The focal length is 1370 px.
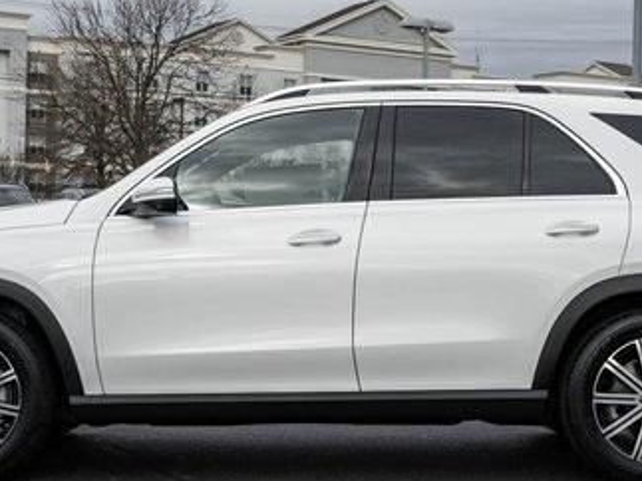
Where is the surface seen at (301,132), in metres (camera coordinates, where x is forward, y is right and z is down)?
(6.54, -0.09, -0.51)

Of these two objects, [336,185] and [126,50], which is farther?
[126,50]

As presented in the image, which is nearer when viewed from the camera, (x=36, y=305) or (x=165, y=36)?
(x=36, y=305)

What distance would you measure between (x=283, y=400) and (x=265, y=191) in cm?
98

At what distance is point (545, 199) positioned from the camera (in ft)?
20.8

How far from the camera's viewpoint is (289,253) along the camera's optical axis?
619 cm

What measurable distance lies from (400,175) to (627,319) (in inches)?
48.3

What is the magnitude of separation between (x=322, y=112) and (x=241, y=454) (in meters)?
1.95

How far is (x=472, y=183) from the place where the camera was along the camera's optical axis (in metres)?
6.40

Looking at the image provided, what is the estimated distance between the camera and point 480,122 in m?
6.56

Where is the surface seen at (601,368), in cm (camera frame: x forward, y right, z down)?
(624, 127, 58)

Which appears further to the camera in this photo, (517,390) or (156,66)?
(156,66)

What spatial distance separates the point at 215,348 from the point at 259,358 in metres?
0.20

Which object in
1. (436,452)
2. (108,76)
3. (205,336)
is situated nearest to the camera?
(205,336)

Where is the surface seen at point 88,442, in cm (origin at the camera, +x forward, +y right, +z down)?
(762, -129, 112)

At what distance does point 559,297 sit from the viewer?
20.3 feet

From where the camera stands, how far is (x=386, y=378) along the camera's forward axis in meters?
6.18

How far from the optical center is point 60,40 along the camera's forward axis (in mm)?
50227

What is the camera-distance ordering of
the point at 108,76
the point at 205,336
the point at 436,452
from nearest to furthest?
the point at 205,336, the point at 436,452, the point at 108,76

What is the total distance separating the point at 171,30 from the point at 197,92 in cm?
289

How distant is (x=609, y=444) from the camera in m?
6.26

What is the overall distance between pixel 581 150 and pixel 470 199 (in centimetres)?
60

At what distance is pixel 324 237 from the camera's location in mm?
6192
